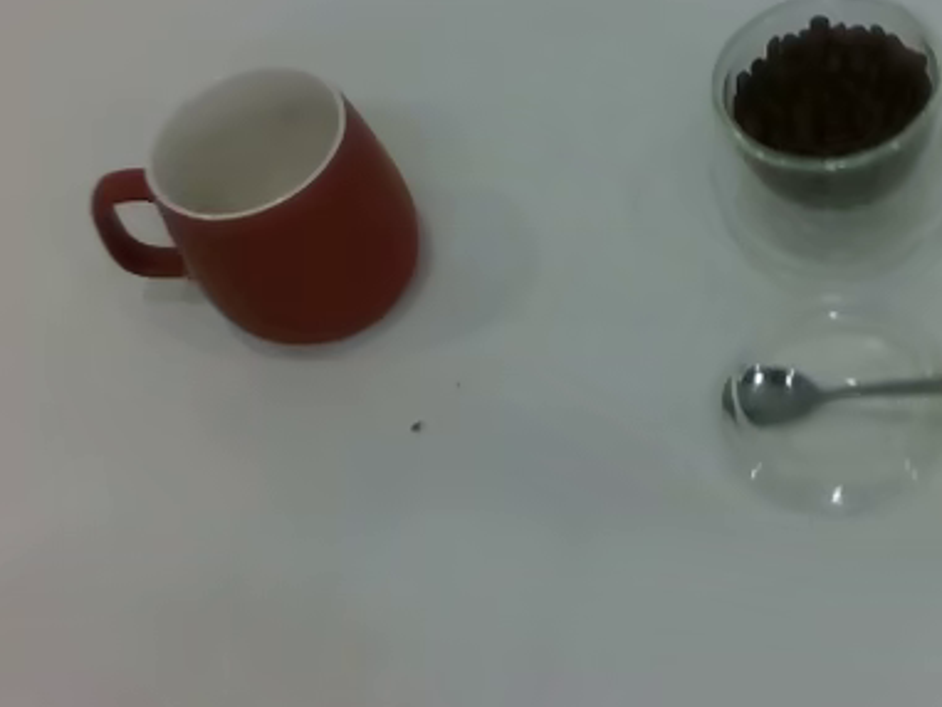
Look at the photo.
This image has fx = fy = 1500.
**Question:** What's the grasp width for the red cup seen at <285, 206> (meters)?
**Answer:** about 0.110 meters

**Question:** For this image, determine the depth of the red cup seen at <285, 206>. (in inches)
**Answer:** about 21.7 inches

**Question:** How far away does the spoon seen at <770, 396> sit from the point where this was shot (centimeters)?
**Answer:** about 57.0 centimeters

